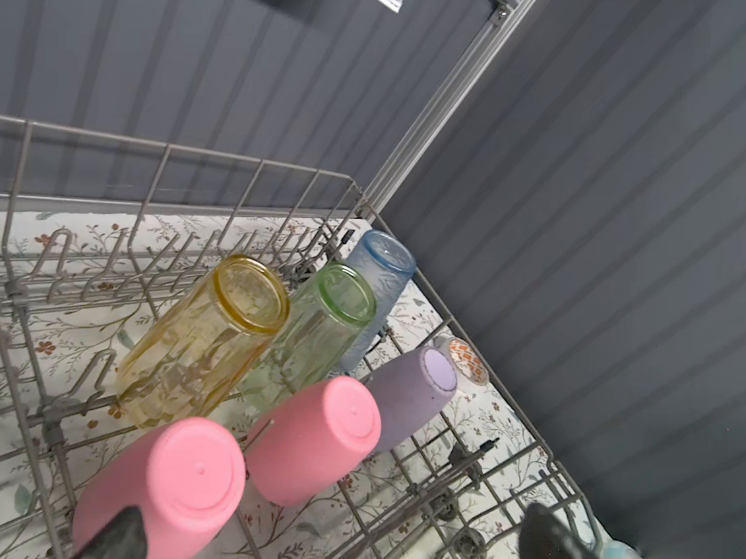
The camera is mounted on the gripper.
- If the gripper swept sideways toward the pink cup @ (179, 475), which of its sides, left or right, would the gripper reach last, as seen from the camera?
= left
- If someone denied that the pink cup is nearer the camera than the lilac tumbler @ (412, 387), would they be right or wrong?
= wrong
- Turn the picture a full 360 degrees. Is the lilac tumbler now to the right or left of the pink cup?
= right
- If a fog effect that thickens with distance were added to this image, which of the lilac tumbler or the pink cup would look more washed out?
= the lilac tumbler
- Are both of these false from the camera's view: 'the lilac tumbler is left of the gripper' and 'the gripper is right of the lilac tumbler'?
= yes
